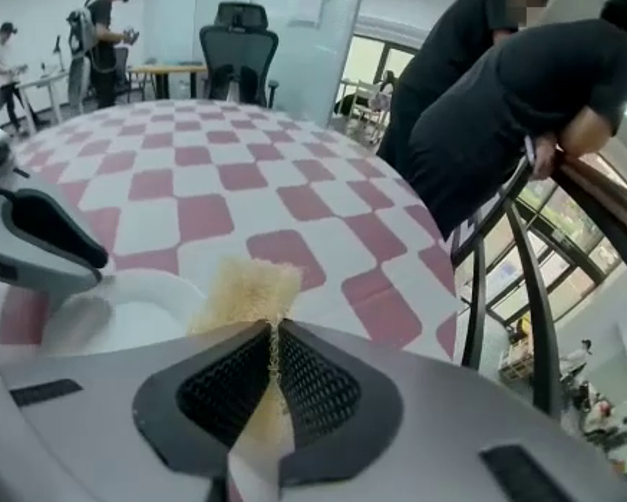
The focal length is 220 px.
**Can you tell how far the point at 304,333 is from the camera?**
~104 millimeters

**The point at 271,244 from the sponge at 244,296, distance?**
~121 millimeters

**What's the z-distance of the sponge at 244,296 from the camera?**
~124 millimeters

